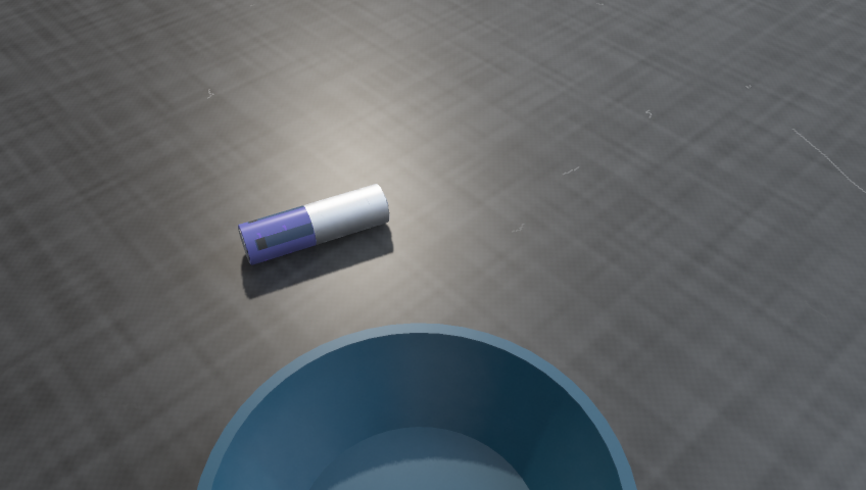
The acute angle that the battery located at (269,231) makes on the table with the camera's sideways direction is 24 deg.
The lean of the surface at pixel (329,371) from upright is 32 deg.
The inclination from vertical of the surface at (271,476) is 37 deg.
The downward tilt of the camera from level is 46 deg.
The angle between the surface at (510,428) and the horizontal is 52 deg.
